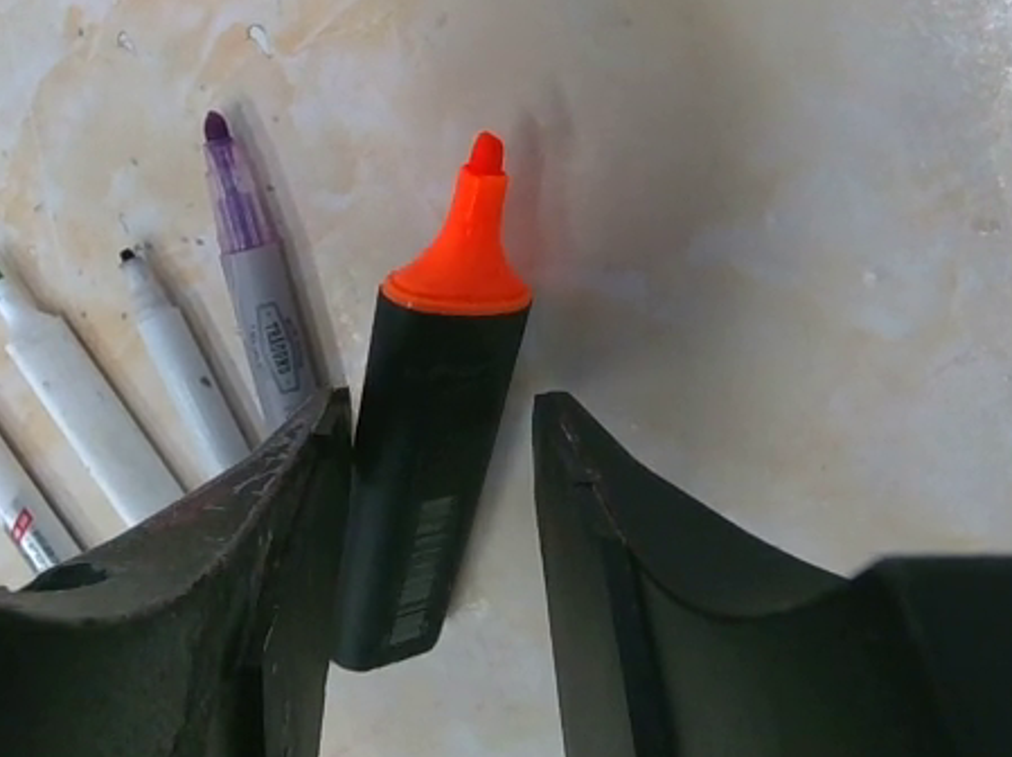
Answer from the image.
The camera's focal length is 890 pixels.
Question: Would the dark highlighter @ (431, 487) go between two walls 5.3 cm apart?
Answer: Yes.

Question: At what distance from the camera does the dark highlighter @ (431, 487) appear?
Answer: Roughly 5.9 in.

